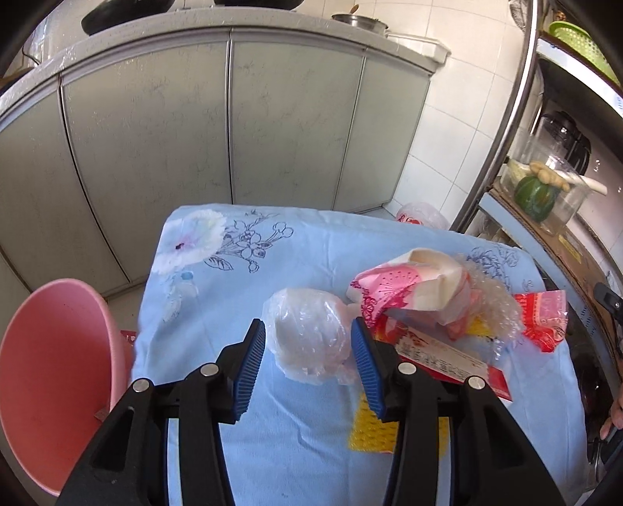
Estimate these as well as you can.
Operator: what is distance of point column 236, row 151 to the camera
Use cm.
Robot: 56.0 centimeters.
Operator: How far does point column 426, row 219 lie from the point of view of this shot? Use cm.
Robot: Close to 84.8 centimeters.
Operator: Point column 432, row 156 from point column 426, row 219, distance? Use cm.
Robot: approx 28.3 centimeters
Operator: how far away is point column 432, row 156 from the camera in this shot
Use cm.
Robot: 84.2 centimeters.
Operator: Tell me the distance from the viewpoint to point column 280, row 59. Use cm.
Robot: Around 42.1 centimeters.
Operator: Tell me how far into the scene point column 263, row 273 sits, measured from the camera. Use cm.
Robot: 20.7 centimeters.
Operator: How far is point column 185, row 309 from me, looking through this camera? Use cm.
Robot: Depth: 16.8 centimeters.
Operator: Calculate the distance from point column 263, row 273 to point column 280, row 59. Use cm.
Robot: Roughly 54.7 centimeters.
